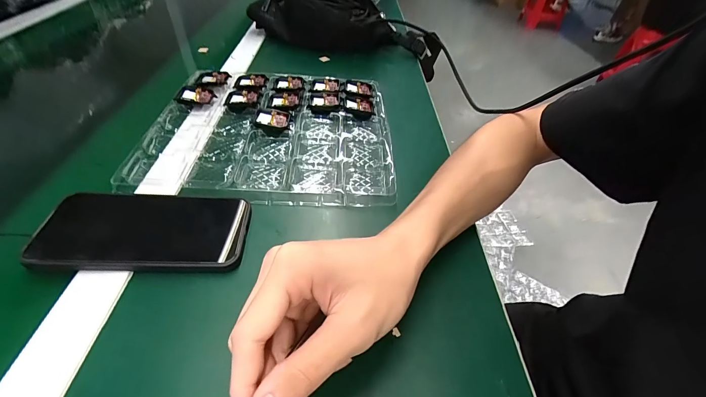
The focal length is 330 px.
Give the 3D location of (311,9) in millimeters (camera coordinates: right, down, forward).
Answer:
(-75, -343, 600)

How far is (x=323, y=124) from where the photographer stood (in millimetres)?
439

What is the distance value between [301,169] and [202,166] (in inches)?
4.16

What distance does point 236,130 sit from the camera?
0.414 meters

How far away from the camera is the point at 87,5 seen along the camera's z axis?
0.855 m

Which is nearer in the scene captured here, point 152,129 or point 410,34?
point 152,129

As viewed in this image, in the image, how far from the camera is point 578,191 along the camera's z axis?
133.7 centimetres

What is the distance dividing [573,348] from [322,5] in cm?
63.8

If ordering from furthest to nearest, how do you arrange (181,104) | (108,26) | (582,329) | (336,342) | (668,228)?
1. (108,26)
2. (181,104)
3. (582,329)
4. (668,228)
5. (336,342)

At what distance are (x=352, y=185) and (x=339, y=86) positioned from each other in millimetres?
212

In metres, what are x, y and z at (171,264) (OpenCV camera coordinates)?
(-0.143, 0.052, 0.261)

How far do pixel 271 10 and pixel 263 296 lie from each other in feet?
2.075

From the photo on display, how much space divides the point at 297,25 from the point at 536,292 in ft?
3.529

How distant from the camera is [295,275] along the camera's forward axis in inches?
7.03

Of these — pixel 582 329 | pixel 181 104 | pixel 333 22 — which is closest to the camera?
pixel 582 329

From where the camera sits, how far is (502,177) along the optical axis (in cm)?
32.2

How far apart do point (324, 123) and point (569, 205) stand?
1.273m

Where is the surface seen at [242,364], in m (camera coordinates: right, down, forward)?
(-0.056, 0.085, 0.169)

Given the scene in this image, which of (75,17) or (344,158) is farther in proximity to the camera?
(75,17)

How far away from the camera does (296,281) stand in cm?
17.9

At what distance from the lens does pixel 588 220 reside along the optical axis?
4.289 feet

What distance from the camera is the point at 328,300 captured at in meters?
0.193

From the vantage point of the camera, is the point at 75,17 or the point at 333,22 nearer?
the point at 333,22
